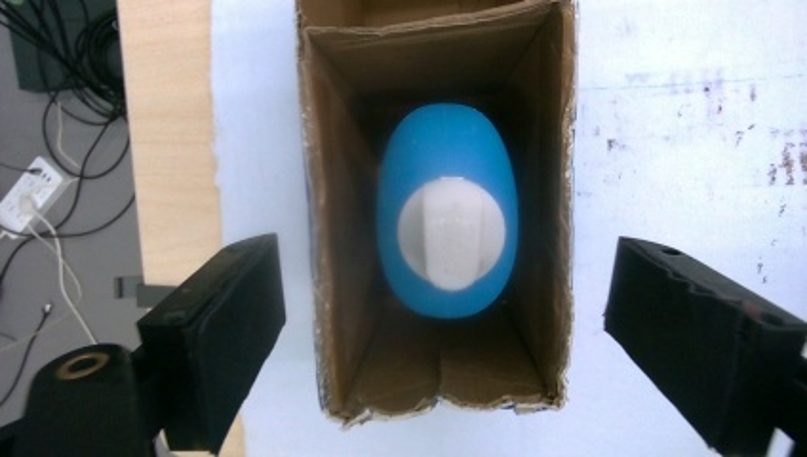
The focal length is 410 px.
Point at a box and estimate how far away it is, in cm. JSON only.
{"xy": [398, 54], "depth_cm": 18.1}
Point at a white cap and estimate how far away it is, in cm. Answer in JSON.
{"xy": [452, 229], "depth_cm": 11.9}
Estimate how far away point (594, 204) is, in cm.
31.0
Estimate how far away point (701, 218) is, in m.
0.305
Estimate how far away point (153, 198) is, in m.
0.359
